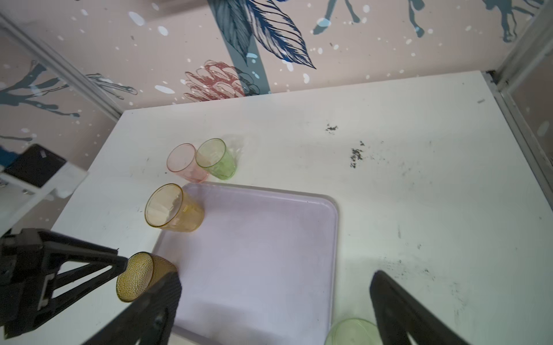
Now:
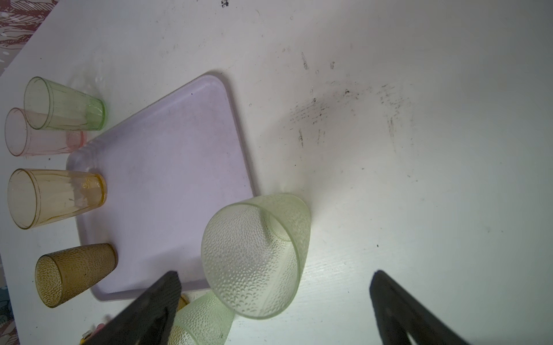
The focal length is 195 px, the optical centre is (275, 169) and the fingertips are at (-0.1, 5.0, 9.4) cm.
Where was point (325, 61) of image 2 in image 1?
[415, 241]
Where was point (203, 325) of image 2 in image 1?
out of view
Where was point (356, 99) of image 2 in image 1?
[432, 279]
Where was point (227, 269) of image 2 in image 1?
out of view
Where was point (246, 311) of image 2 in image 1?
out of view
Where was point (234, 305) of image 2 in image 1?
out of view
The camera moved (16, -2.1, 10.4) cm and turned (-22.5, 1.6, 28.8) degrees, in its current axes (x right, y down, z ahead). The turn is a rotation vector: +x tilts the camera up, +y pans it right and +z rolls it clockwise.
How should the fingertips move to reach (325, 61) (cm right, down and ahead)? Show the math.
In image 1: (415, 241)
Lens distortion: small
Corrected for the turn = (415, 241) rotated by (22.5, -1.6, -28.8) degrees = (406, 91)
Disparity in x = 406 − 325 = 81 px
Pixels from centre = 406 − 275 = 131 px
Depth = (focal length × move right − pixels from centre × move ahead) / disparity = (195 × 16 − 131 × 10.4) / 81 = (3120 − 1362.4) / 81 = 1757.6 / 81 = 21.7 cm
Right of the camera ≈ 5.6 cm
Down from the camera ≈ -11.2 cm
From the fingertips = (right, down, depth) − fingertips = (5.6, -11.2, 21.7) − (-0.1, 5.0, 9.4) = (5.7, -16.2, 12.3) cm
Between the fingers? no
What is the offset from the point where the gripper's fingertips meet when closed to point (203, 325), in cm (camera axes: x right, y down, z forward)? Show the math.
In image 1: out of view, so can't triangulate
Depth by eye ≈ 21.7 cm
Right of the camera ≈ -8.1 cm
Down from the camera ≈ 16.4 cm
From the fingertips = (right, down, depth) − fingertips = (-8.1, 16.4, 21.7) − (-0.1, 5.0, 9.4) = (-8.0, 11.4, 12.3) cm
Between the fingers? no
